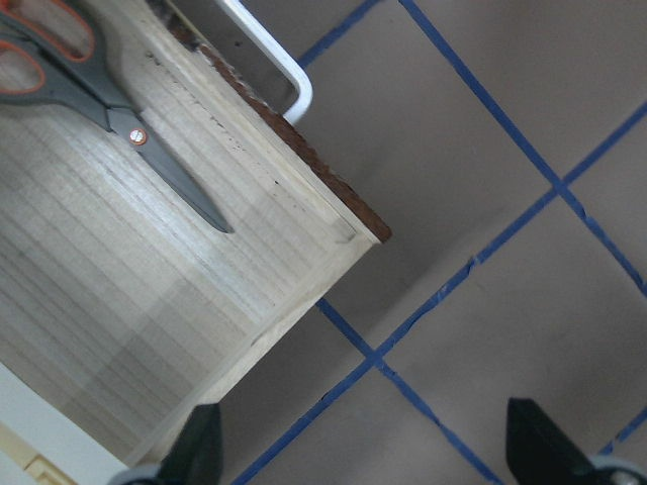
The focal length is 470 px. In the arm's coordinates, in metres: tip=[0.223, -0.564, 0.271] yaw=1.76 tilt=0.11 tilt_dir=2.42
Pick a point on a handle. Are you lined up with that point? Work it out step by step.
Handle: at (88, 68)
Where the gripper would land: (315, 297)
Error right in the image: about -0.145 m
Error up in the image: about 0.164 m
Image right, in the arm's axes = (cos(yaw), sin(yaw)) = (cos(1.76), sin(1.76)) = (-0.188, 0.982)
Image up, in the arm's axes = (-sin(yaw), cos(yaw)) = (-0.982, -0.188)
Move = error right * image right + error up * image up = -0.145 * (-0.188, 0.982) + 0.164 * (-0.982, -0.188) = (-0.134, -0.173) m
Goal = tip + move = (0.223, -0.564) + (-0.134, -0.173) = (0.089, -0.737) m
Distance to move = sqrt((-0.134)^2 + (-0.173)^2) = 0.219 m
Lined up (within 0.02 m)? 0.219 >= 0.02, so no
